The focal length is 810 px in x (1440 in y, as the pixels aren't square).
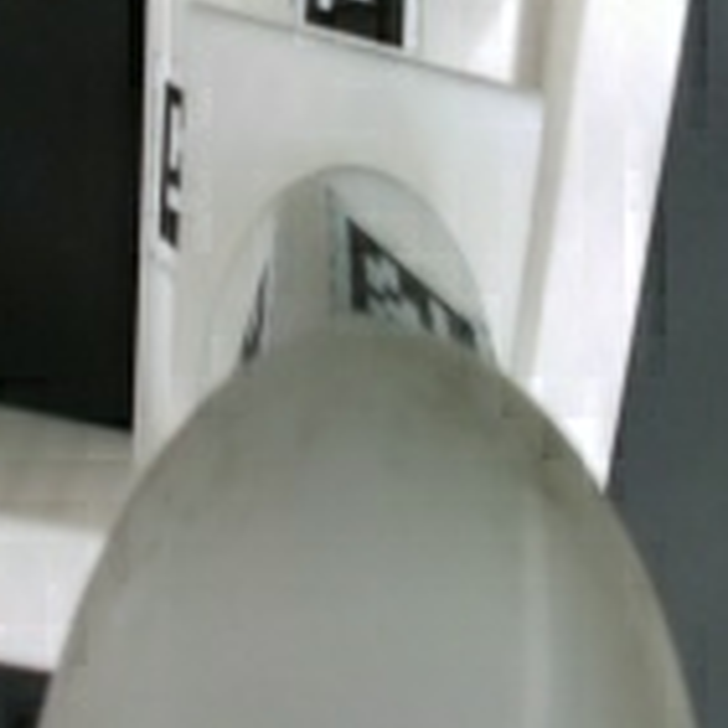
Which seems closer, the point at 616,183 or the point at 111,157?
the point at 616,183

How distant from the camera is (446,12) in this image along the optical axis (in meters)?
0.170

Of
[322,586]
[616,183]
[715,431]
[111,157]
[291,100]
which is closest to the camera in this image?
[322,586]

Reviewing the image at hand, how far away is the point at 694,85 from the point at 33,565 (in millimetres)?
161

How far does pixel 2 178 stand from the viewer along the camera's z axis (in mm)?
186

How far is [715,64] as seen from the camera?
0.192m

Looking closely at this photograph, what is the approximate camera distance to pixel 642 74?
159mm

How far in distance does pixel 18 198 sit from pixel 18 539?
0.045 meters

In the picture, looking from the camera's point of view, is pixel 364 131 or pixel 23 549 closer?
pixel 364 131

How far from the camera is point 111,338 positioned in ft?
0.641

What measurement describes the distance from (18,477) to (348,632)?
0.432ft

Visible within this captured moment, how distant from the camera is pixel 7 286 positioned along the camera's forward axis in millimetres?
191

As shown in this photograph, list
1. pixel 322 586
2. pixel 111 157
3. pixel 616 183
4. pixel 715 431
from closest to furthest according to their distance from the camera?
pixel 322 586 < pixel 616 183 < pixel 111 157 < pixel 715 431

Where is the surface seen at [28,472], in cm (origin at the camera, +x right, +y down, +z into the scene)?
(-7.4, 1.3, 18.2)

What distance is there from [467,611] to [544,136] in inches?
4.45

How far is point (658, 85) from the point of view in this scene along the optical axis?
160mm

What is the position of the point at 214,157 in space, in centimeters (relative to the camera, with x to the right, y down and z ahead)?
(-2.3, -1.8, 12.5)

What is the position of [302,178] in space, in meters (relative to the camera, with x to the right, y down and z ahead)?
(-0.010, -0.016, 0.126)

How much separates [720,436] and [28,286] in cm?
17.4

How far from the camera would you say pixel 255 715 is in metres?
0.071

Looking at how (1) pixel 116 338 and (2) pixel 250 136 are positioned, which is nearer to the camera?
(2) pixel 250 136

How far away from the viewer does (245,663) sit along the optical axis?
72 mm
